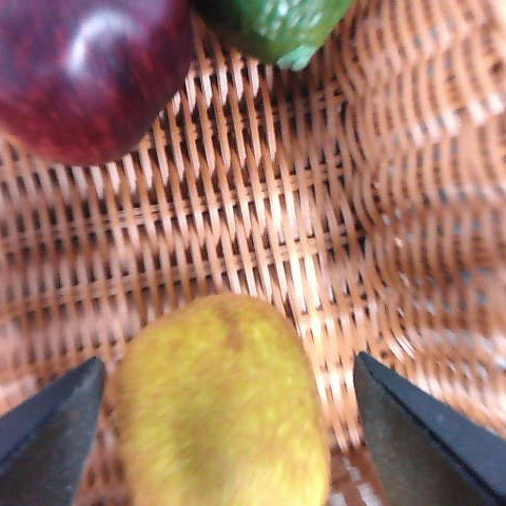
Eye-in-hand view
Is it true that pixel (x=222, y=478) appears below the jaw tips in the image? Yes
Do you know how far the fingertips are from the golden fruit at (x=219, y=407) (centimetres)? 1.3 centimetres
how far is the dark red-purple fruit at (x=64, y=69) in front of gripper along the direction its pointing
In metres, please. 0.006 metres
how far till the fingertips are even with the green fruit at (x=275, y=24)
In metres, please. 0.028 metres
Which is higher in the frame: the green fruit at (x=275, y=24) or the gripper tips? The green fruit at (x=275, y=24)
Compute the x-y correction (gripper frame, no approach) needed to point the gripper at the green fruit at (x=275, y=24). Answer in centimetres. Right: 1.0 centimetres, then up: 8.2 centimetres
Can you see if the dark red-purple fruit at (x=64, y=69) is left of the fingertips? Yes
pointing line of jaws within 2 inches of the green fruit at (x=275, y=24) No
